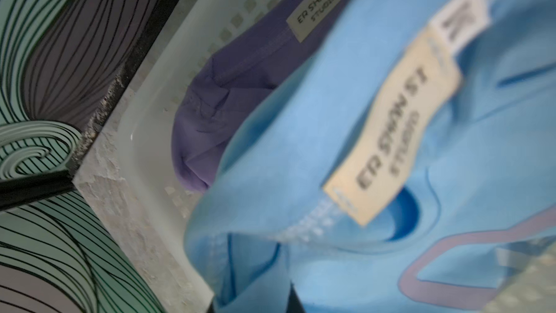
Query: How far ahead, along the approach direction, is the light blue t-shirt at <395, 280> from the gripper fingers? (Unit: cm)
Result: 1.6cm
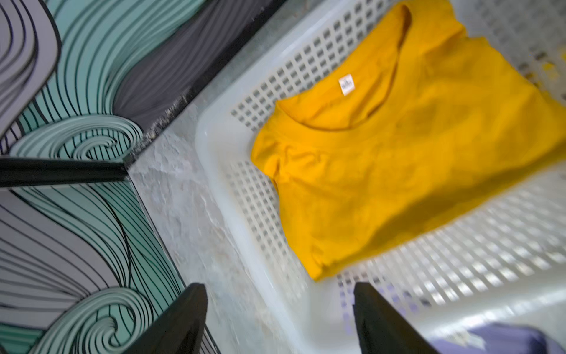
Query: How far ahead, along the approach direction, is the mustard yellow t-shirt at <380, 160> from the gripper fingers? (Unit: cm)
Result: 15.2cm
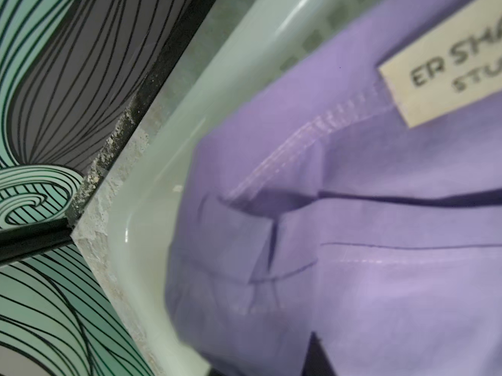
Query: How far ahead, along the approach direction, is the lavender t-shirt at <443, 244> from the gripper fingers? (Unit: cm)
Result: 1.4cm
